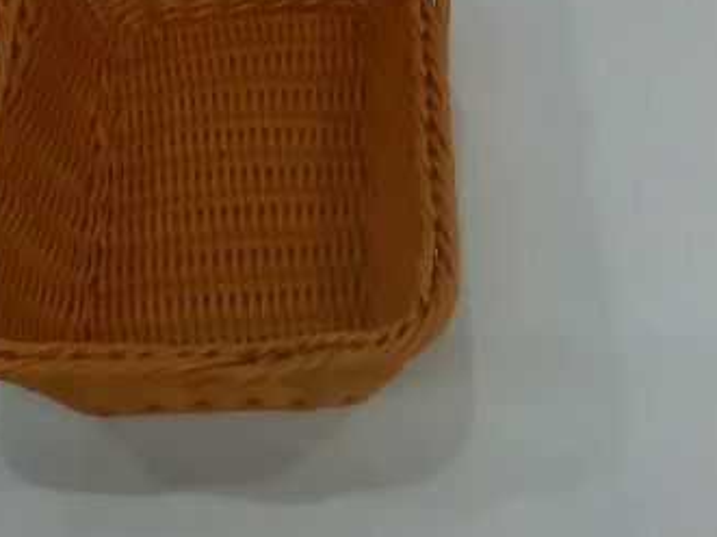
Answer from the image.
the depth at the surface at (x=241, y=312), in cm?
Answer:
The surface at (x=241, y=312) sits about 54.8 centimetres away.
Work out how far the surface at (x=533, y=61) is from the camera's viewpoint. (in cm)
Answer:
62.6 centimetres from the camera.
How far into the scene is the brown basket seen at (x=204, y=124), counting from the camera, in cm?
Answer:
About 60.7 centimetres from the camera.
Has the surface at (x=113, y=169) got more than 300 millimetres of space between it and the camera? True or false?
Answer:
True.
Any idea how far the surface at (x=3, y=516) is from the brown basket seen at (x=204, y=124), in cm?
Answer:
Close to 20.4 centimetres.
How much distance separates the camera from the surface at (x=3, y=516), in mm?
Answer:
Depth: 509 millimetres.
